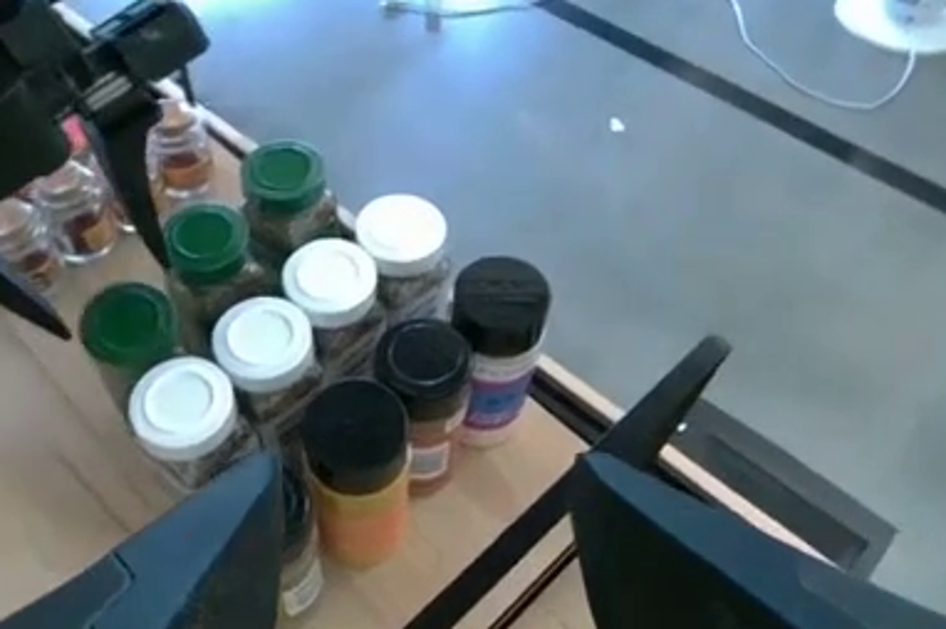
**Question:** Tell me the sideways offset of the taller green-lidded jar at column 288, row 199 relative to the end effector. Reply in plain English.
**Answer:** 4.6 cm to the left, more or less.

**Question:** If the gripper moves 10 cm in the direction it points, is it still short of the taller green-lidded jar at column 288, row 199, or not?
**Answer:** yes

